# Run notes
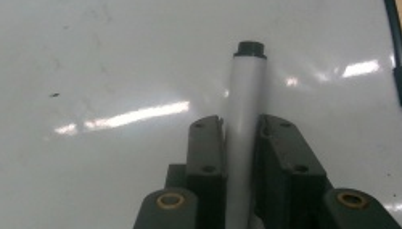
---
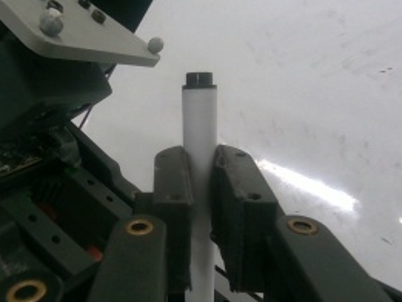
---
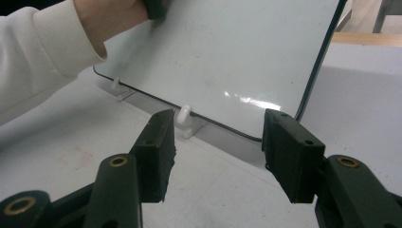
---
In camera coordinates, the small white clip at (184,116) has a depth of 22.9 cm.
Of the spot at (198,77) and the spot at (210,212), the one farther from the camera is the spot at (198,77).
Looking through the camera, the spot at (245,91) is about 20.1 cm away.
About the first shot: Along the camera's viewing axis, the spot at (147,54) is 11.7 cm out.
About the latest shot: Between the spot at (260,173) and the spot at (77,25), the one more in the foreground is the spot at (260,173).
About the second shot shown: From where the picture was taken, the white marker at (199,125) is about 9.8 cm away.
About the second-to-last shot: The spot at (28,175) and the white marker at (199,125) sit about 6.9 cm from each other.
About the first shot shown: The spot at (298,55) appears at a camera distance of 11.0 cm.
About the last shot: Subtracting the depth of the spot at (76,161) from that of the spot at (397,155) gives -8.0 cm.
